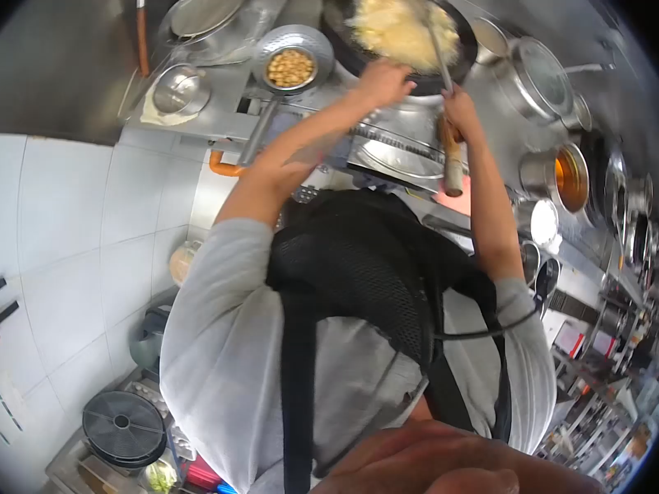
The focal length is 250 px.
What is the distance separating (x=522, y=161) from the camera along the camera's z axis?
2.278 feet

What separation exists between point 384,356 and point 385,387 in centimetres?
3.0

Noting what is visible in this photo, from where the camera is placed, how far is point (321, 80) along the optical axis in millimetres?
598

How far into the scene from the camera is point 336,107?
1.173 feet

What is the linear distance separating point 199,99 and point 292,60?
29.8 centimetres

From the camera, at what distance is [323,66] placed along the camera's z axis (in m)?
0.578

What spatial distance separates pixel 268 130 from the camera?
597 mm

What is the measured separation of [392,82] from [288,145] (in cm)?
23.4

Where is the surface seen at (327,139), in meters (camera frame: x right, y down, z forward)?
(-0.001, -0.166, 0.363)

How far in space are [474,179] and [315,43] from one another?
574 mm

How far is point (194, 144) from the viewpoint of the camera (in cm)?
115.0

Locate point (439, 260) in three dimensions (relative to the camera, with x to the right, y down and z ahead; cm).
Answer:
(11.3, 1.3, 24.1)

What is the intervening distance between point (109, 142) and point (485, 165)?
1.102 meters

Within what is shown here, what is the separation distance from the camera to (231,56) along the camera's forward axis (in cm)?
55.7

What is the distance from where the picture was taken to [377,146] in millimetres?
607

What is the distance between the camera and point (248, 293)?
8.32 inches

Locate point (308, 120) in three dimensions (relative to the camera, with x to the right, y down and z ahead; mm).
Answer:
(-29, -191, 348)
